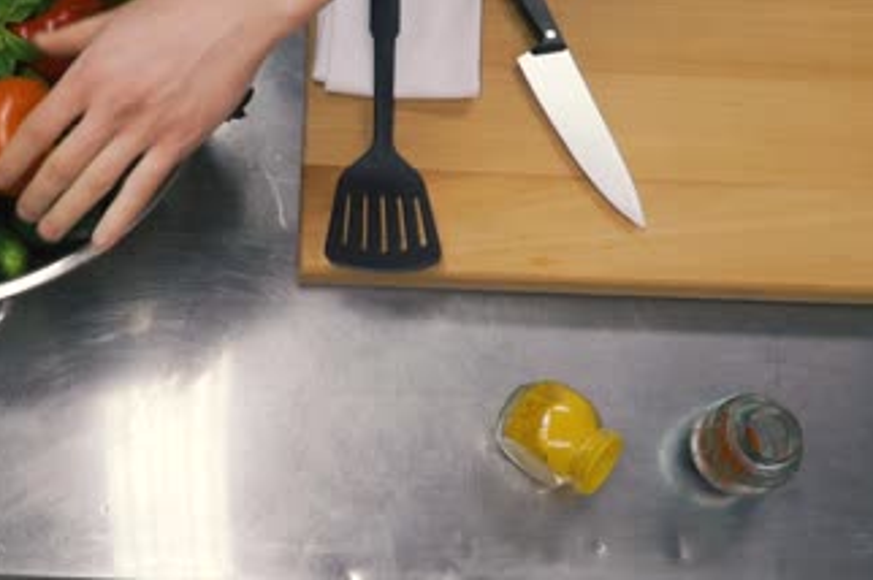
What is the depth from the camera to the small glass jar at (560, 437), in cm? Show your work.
Edges: (507, 398), (610, 474)
True size across the view ≈ 8.7 cm
Apparent size = √((610 - 507)² + (474 - 398)²) = 128 px
Focal length ≈ 1010 px
Distance = focal length × true size / apparent size = 1010 × 8.7 / 128 = 68.6 cm
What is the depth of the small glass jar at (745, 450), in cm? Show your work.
Edges: (687, 444), (804, 444)
True size across the view ≈ 7.8 cm
Apparent size = 804 - 687 = 117 px
Distance = focal length × true size / apparent size = 1010 × 7.8 / 117 = 67.3 cm
